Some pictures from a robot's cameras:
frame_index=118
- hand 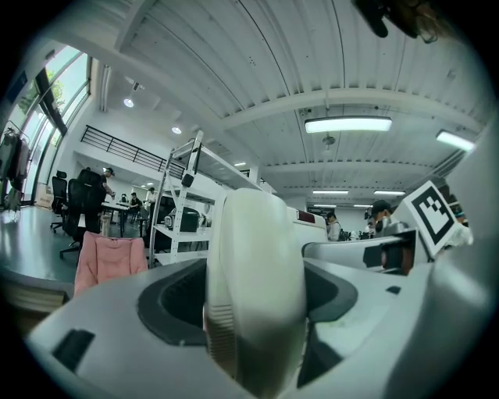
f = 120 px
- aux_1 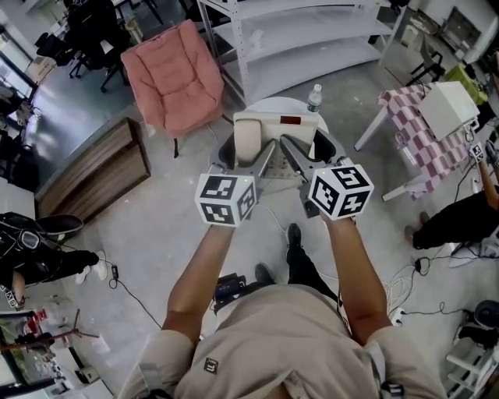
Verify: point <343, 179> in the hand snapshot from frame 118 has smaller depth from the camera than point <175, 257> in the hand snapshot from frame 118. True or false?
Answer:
False.
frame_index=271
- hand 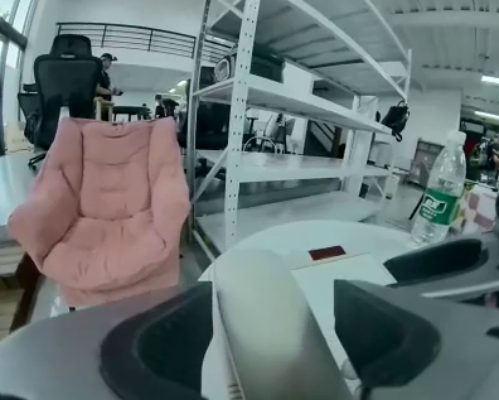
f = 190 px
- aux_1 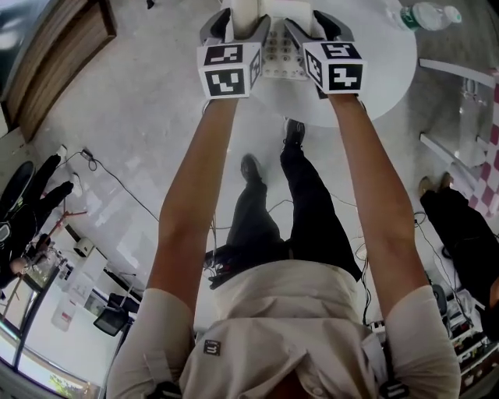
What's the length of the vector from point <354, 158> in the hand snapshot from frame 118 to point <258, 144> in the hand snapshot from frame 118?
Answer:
2.35 metres.
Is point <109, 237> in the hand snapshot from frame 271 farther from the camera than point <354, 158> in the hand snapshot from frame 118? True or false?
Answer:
False.
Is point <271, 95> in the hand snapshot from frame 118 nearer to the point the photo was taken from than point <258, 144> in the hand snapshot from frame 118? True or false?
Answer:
True.
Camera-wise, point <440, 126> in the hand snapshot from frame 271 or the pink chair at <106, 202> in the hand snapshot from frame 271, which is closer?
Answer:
The pink chair at <106, 202> in the hand snapshot from frame 271.
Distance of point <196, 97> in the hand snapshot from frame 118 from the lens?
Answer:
1.35 metres.
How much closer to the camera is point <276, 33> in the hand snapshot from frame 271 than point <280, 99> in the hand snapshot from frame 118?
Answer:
0.40 metres.
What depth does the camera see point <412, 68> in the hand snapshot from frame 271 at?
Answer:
2.68 metres.
